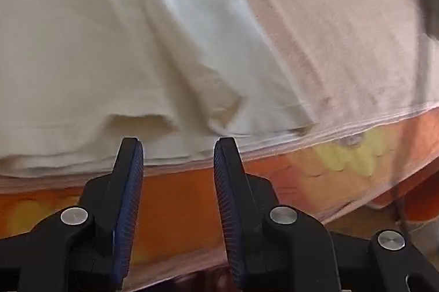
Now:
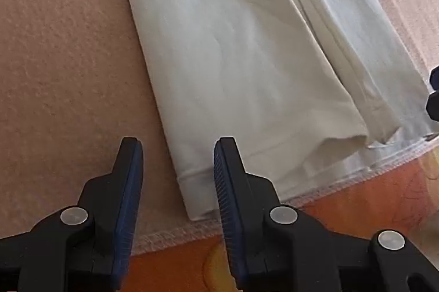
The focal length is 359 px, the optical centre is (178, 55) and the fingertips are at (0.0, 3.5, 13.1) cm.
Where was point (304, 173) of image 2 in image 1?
[106, 153]
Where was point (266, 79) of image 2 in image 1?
[78, 76]
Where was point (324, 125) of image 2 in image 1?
[121, 107]
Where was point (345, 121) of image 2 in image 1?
[145, 104]
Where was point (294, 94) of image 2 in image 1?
[103, 84]
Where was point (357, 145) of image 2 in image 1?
[162, 126]
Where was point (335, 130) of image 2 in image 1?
[128, 110]
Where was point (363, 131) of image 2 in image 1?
[162, 112]
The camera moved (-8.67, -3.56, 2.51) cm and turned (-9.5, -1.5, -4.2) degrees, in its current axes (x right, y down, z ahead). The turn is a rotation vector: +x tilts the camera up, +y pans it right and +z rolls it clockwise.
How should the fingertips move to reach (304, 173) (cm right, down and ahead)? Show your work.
Match in image 1: (106, 153)
Lens distortion: too large to triangulate
Estimated depth ≈ 14.0 cm
Right of the camera ≈ 5.4 cm
Down from the camera ≈ 5.1 cm
From the fingertips = (right, down, depth) − fingertips = (5.4, 5.1, 14.0) − (0.0, 3.5, 13.1) = (5.4, 1.6, 0.9) cm
Between the fingers? no
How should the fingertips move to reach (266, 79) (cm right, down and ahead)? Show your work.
Match in image 1: (78, 76)
Lens distortion: small
Without the rotation = (78, 76) rotated by (9.5, 1.5, 4.2) degrees = (88, 9)
Parallax in x = 88 − 266 = -178 px
Pixels from centre = 88 − 178 = -90 px
Depth = (focal length × move right − pixels from centre × move ahead) / parallax = (359 × (-8.67) − (-90) × 2.51) / (-178) = (-3112.53 − (-225.9)) / (-178) = -2886.63 / (-178) = 16.2 cm
Right of the camera = (x − centre x) × depth / focal length = (266 − 178) × 16.2 / 359 = 4.0 cm
Down from the camera = (y − centre y) × depth / focal length = (79 − 55) × 16.2 / 359 = 1.1 cm
From the fingertips = (right, down, depth) − fingertips = (4.0, 1.1, 16.2) − (0.0, 3.5, 13.1) = (4.0, -2.4, 3.1) cm
Between the fingers? no
